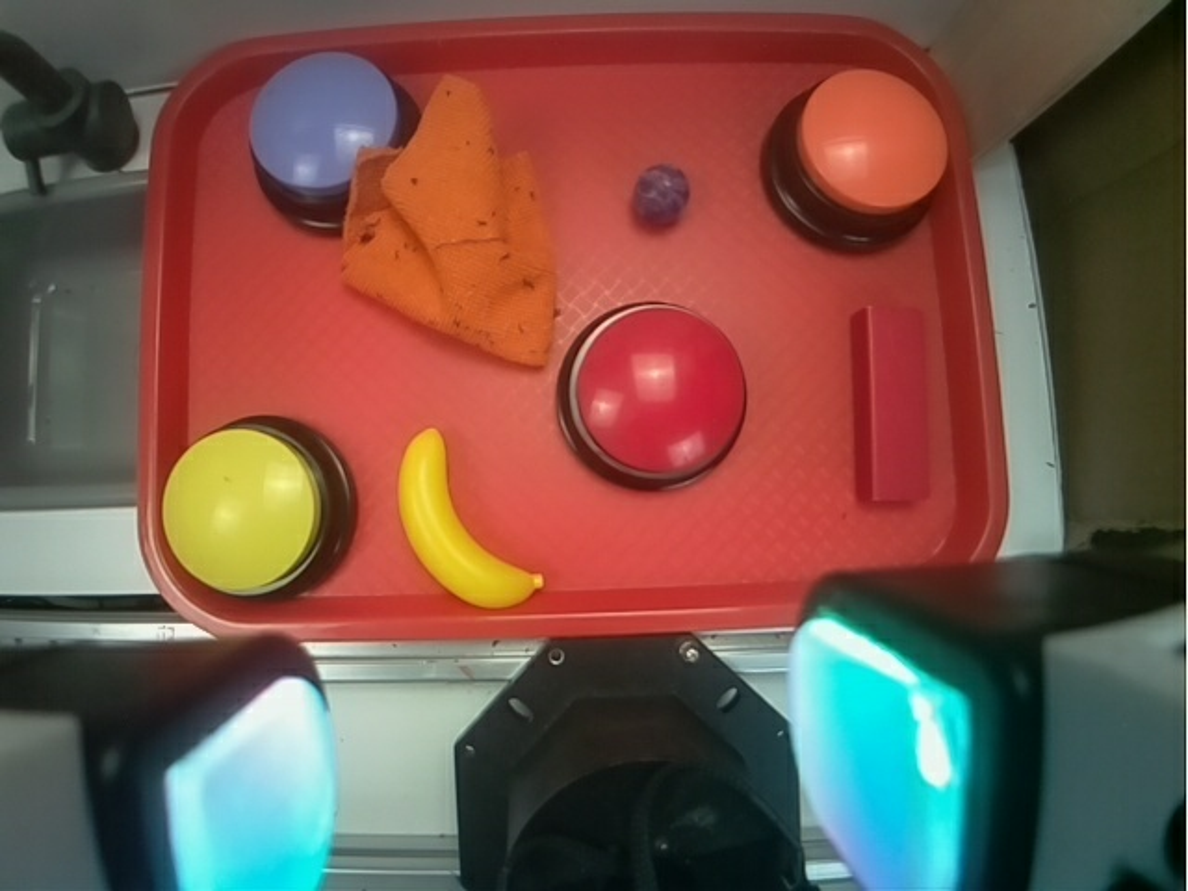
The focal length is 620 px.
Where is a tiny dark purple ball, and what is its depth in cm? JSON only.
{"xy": [659, 197], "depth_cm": 27.8}
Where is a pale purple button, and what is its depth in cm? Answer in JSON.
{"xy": [325, 117], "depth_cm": 27.5}
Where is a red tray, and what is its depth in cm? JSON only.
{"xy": [743, 559], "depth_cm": 28.8}
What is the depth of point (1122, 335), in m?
0.270
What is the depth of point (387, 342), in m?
0.294
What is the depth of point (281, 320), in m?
0.294
